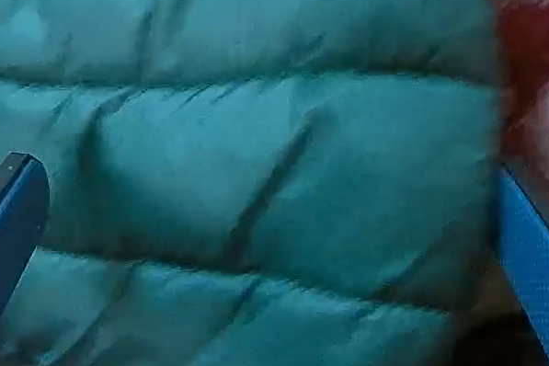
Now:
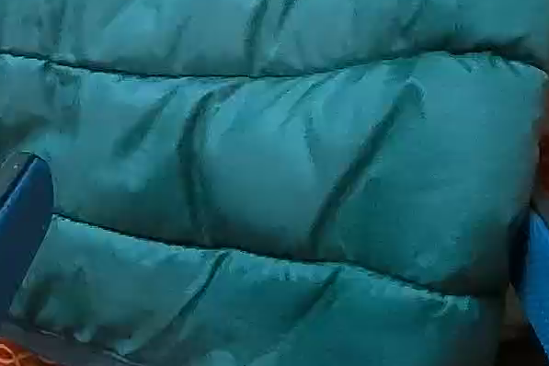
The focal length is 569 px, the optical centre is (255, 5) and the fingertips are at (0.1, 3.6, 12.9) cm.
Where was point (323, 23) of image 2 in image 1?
[216, 28]
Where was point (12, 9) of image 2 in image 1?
out of view
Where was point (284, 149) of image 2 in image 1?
[189, 159]
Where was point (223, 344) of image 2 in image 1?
[144, 354]
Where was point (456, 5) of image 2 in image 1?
[355, 7]
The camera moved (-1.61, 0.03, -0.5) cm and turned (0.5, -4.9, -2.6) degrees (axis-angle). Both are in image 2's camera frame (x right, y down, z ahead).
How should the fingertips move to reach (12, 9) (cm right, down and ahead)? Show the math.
Match in image 1: out of view, so can't triangulate
Depth ~ 17.1 cm
Right of the camera ~ -7.8 cm
Down from the camera ~ 0.1 cm
Offset = (right, down, depth) - fingertips = (-7.8, 0.1, 17.1) - (0.1, 3.6, 12.9) = (-7.9, -3.5, 4.2) cm
Between the fingers? no
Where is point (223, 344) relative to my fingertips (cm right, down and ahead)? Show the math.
Match in image 1: (144, 354)
Lens distortion: too large to triangulate
Depth ~ 11.7 cm
Right of the camera ~ -0.8 cm
Down from the camera ~ 8.0 cm
Offset = (right, down, depth) - fingertips = (-0.8, 8.0, 11.7) - (0.1, 3.6, 12.9) = (-0.9, 4.4, -1.2) cm
Between the fingers? no
